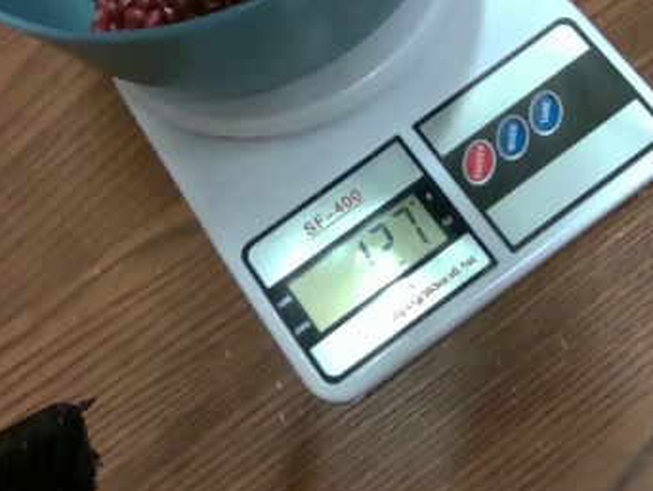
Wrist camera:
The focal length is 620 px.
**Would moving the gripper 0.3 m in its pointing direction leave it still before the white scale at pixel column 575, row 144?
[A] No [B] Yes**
[A]

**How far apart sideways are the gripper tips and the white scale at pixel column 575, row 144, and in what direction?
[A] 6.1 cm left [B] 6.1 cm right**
[B]

